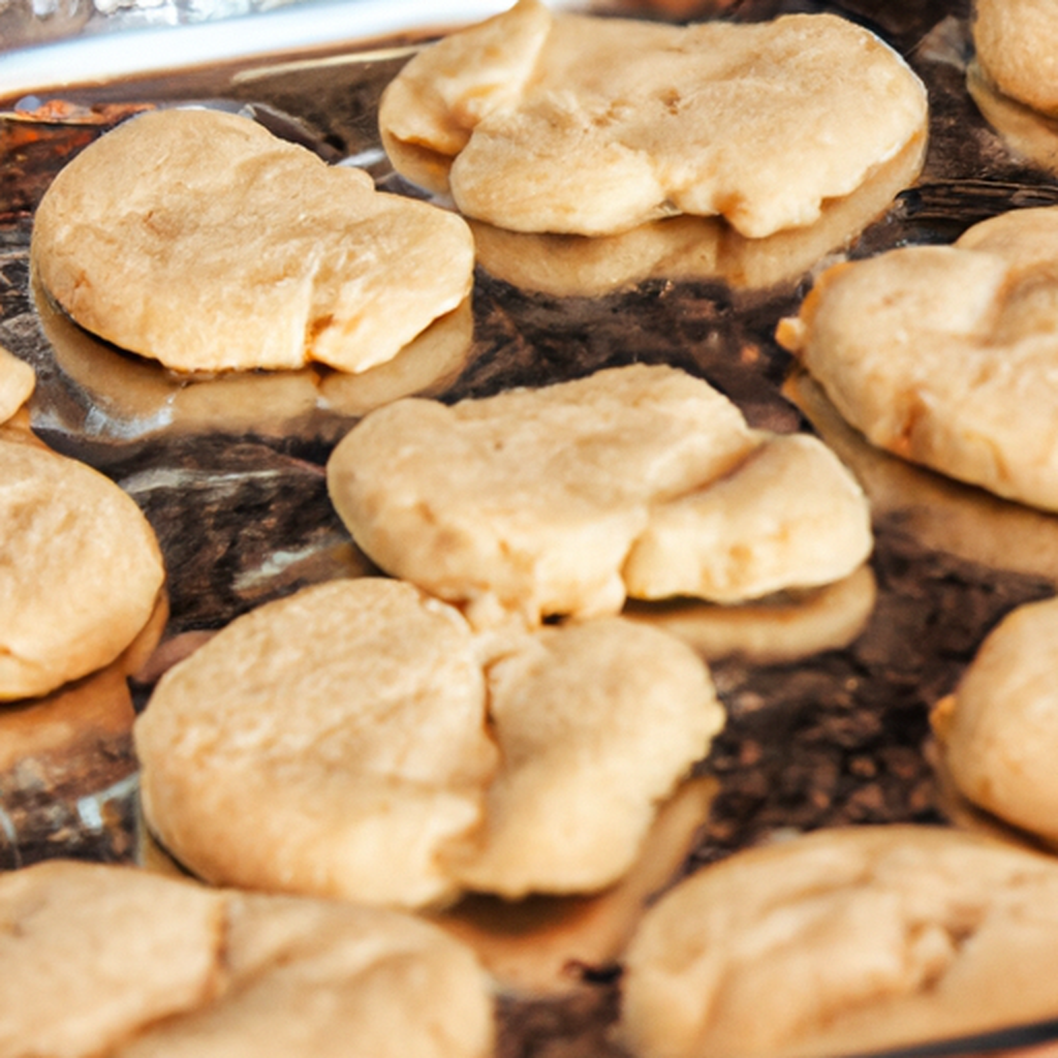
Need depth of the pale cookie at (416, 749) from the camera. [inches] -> That's 10.9 inches.
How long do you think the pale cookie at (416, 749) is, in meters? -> Around 0.073 meters, longest side.
